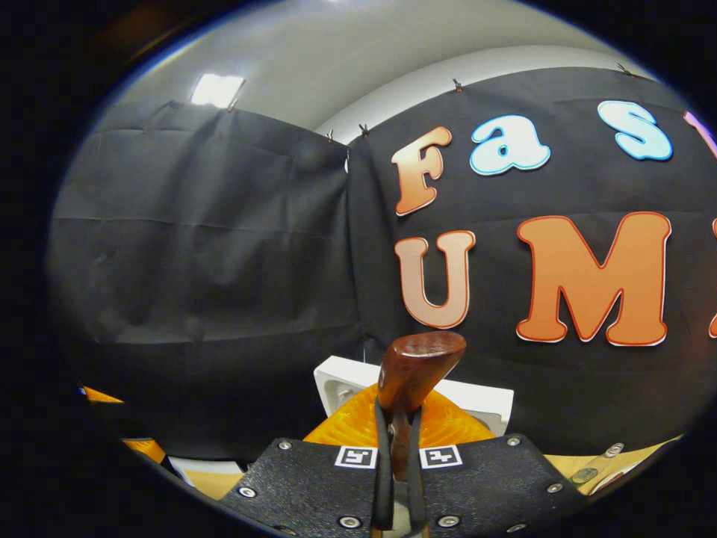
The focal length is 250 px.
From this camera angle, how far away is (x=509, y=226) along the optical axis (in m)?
0.449

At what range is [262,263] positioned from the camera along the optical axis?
0.778m

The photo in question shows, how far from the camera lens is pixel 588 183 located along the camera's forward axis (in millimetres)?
298

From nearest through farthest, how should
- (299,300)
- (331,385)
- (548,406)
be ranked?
(331,385), (548,406), (299,300)

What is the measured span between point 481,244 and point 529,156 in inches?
11.27

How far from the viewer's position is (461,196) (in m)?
0.552

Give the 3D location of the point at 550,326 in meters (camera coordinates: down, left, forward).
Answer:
(0.139, -0.396, 0.368)

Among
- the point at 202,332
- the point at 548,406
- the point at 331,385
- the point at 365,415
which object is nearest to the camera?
the point at 365,415

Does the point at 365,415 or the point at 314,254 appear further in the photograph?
the point at 314,254

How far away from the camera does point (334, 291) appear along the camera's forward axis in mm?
929

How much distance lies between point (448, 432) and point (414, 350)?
0.161 feet

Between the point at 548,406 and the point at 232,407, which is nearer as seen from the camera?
the point at 548,406

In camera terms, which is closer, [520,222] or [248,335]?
[520,222]

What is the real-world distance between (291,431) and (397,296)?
84.2cm

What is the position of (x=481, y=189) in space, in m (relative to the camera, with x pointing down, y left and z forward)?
(-0.229, -0.297, 0.509)

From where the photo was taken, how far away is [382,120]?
0.873 m

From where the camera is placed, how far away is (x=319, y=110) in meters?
1.263

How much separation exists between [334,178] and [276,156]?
11.66 inches

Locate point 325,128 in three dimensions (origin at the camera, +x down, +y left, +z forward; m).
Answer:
(-0.968, 0.240, 1.222)

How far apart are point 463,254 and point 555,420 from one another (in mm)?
549

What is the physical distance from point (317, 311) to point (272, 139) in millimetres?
797

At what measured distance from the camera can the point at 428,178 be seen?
647 mm

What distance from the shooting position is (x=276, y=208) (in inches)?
32.34
